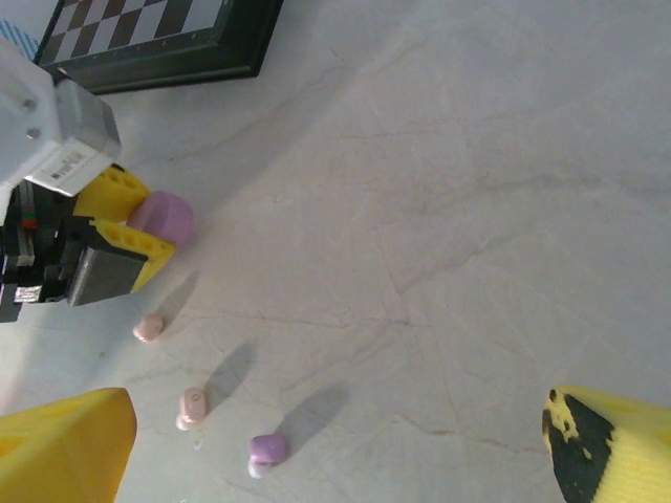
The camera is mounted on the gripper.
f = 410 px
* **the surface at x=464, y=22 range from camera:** 24.6 centimeters.
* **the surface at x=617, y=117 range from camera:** 18.9 centimeters.
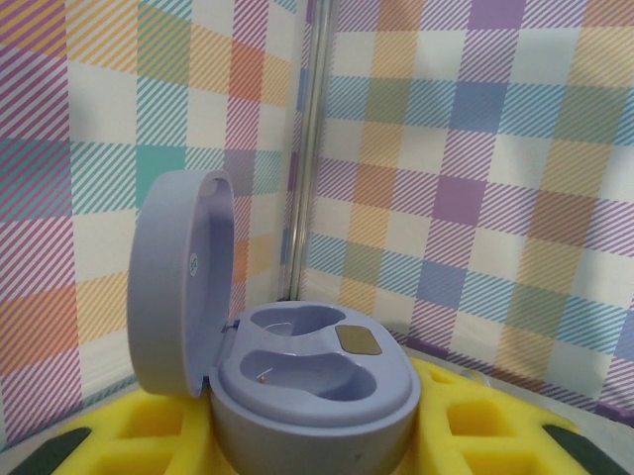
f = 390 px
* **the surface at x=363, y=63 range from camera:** 80.6 centimeters.
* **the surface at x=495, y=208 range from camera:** 72.8 centimeters.
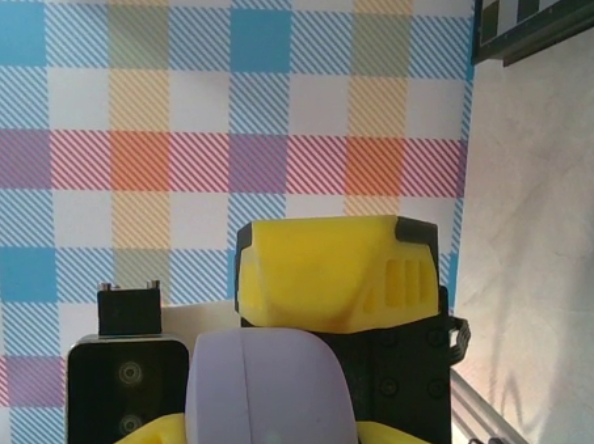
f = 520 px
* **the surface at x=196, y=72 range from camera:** 75.5 centimeters.
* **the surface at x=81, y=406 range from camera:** 16.1 centimeters.
